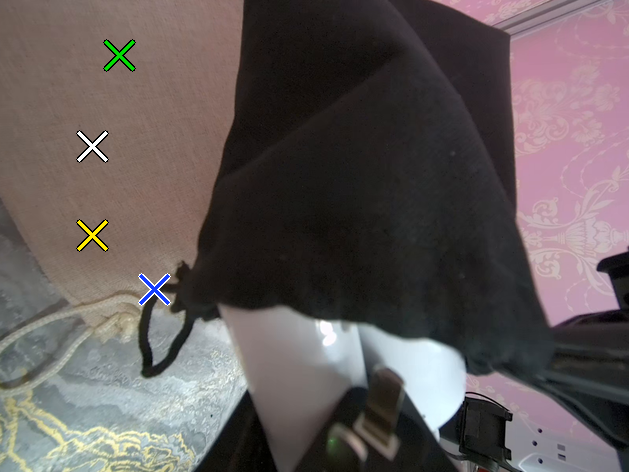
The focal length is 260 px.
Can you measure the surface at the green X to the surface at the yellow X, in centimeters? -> 10.6 cm
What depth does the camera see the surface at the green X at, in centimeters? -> 16.8 cm
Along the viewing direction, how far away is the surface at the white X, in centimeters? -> 15.8 cm
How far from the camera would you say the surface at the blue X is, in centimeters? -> 18.0 cm
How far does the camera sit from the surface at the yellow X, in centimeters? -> 15.7 cm
